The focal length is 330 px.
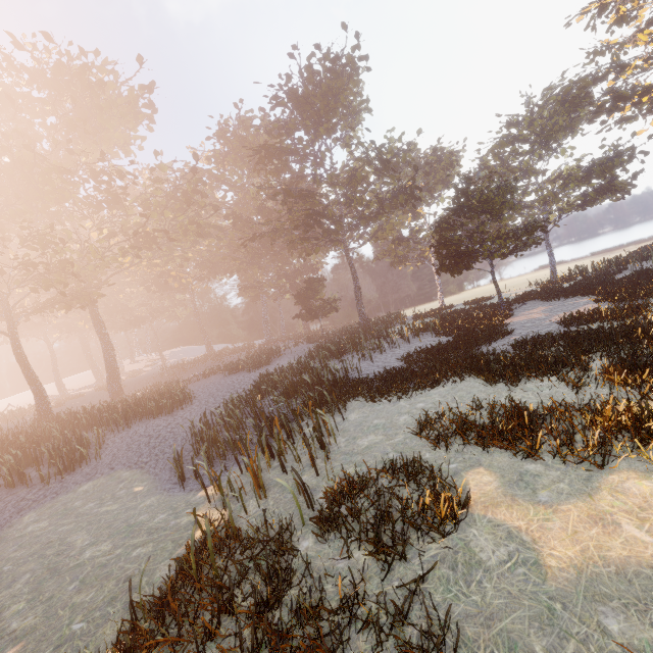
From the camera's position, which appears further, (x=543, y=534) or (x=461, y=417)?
(x=461, y=417)

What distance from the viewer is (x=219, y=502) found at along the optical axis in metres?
8.19

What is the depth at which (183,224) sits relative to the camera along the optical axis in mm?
35312

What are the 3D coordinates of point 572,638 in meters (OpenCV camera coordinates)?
(2.44, 3.09, 3.23)

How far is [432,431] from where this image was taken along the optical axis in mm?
8359

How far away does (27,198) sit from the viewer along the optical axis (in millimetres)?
23125

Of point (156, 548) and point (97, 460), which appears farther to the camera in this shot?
point (97, 460)

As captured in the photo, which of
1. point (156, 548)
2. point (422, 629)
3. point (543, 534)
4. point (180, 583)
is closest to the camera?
point (422, 629)

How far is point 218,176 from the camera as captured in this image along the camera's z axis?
46656 mm

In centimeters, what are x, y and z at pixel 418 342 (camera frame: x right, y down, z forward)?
(580, 99, 2050)

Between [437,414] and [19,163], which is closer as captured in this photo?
[437,414]

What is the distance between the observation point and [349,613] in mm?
4176

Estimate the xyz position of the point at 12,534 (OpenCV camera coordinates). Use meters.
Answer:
(-9.99, 6.61, 10.40)

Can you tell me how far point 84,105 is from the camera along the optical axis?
31.8 metres

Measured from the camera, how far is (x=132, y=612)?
4.86 metres

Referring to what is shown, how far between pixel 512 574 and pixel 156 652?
4.85 metres

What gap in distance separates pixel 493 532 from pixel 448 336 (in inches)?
619

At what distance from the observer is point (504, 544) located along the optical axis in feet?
14.7

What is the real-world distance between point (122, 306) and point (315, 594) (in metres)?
59.7

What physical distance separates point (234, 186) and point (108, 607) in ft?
168

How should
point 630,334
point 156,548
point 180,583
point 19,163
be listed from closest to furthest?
point 180,583
point 156,548
point 630,334
point 19,163

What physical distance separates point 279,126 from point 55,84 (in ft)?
67.4

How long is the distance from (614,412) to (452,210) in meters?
17.0
